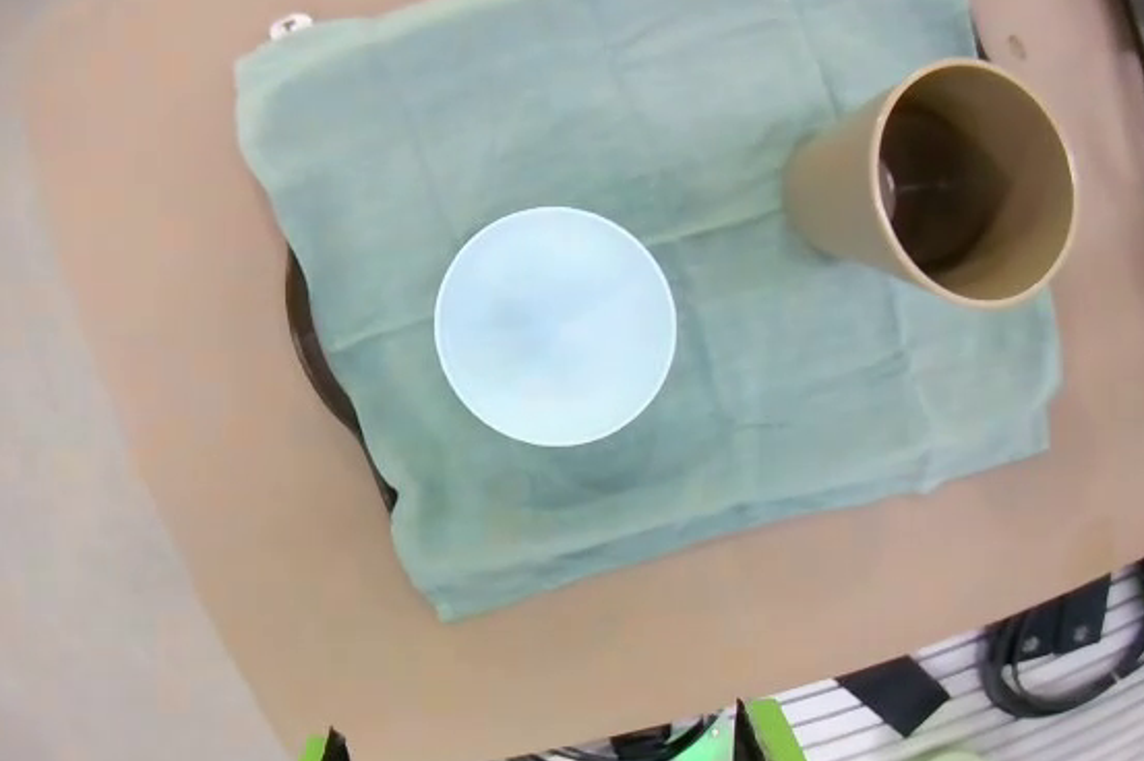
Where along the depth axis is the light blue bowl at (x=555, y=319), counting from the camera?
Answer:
approximately 36.5 cm
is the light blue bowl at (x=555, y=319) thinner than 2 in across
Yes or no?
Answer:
no
